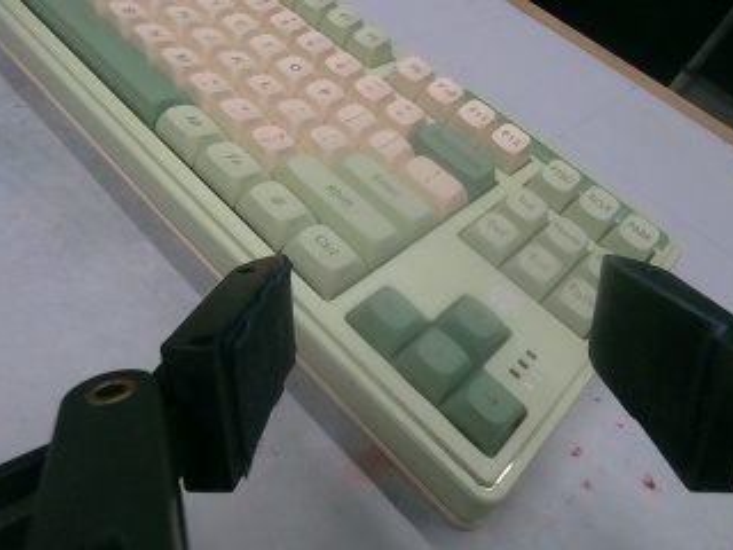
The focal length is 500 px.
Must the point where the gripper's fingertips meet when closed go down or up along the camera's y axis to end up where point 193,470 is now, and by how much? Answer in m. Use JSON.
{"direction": "down", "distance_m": 0.022}

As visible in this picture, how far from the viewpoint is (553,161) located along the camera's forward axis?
20.2 cm

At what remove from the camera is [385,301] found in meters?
0.15

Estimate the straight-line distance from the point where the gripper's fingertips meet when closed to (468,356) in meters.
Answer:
0.04

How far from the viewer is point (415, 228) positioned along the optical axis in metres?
0.17

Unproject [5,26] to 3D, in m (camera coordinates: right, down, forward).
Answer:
(-0.144, -0.100, 0.210)

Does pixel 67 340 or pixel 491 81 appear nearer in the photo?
pixel 67 340

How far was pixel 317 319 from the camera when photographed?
0.489 feet

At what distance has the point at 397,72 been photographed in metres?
0.23

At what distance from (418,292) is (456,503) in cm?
6.4

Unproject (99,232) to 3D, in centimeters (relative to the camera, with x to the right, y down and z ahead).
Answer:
(-9.0, -1.4, 17.6)

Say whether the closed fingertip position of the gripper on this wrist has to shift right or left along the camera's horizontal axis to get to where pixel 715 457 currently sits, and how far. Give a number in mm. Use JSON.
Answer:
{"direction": "right", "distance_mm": 33}

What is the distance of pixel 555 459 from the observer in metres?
0.16

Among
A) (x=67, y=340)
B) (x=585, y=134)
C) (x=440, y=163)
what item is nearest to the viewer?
(x=67, y=340)

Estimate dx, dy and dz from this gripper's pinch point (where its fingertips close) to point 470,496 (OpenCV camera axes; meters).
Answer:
(0.010, 0.051, 0.017)

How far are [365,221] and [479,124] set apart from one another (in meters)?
0.08

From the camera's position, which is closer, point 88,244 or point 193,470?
point 193,470

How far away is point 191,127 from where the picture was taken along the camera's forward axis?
0.583ft

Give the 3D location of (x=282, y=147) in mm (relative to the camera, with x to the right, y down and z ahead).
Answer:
(-29, -45, 180)

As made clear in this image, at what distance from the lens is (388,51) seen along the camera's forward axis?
23.8cm

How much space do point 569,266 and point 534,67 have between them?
0.24m

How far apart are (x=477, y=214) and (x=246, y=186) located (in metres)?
0.09

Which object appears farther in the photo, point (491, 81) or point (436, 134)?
point (491, 81)

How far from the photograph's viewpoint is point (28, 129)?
19.9cm

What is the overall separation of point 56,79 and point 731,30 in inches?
64.70

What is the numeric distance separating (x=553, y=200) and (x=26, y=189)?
0.19 m

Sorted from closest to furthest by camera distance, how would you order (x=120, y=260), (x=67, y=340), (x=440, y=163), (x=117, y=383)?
(x=117, y=383), (x=67, y=340), (x=120, y=260), (x=440, y=163)
